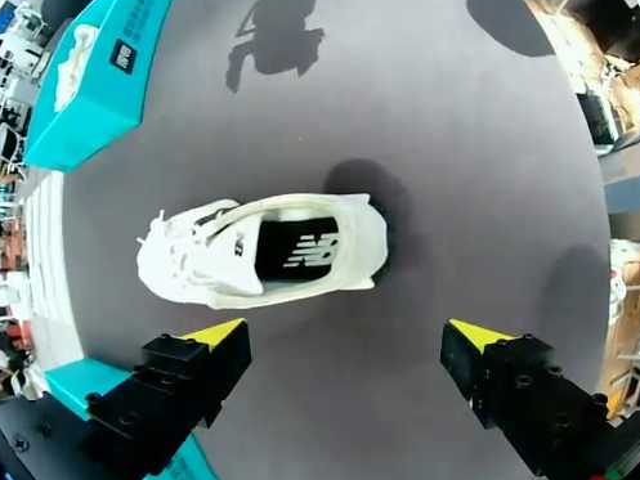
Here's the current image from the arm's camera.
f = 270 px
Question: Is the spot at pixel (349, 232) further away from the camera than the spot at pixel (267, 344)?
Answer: No.

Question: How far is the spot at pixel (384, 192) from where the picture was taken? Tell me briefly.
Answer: Roughly 26.5 centimeters from the viewpoint.

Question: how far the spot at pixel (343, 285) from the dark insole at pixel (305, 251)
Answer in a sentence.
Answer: It comes to 7.3 centimeters.

